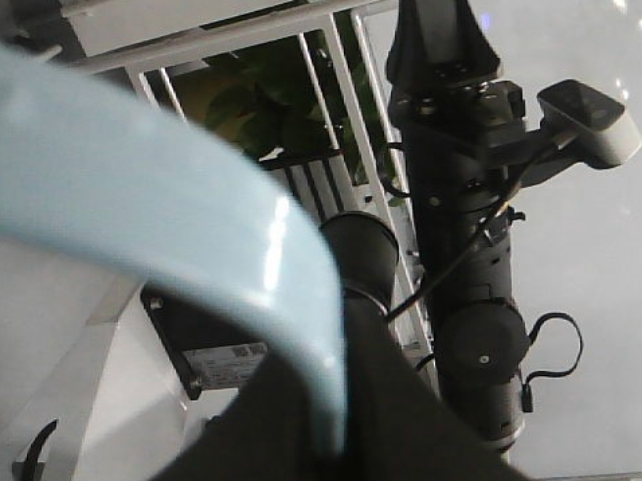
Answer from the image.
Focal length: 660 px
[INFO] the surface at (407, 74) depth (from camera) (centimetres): 35
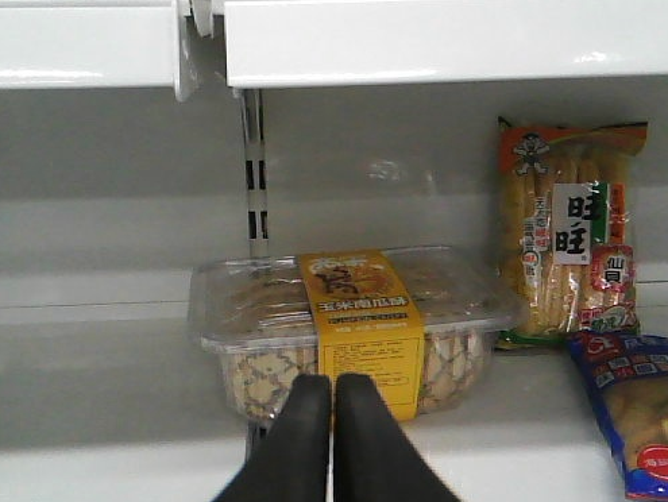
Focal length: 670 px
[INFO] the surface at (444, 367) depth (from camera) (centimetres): 49
